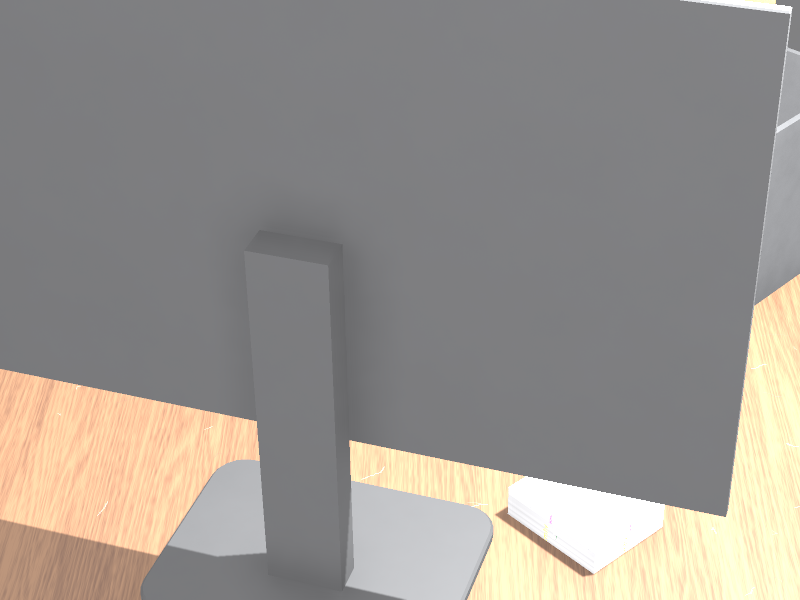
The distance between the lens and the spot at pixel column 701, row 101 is 92 cm.
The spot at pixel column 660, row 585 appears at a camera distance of 120 cm.
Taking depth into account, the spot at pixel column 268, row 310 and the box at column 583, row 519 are 30 cm apart.
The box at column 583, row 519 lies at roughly 122 cm from the camera.
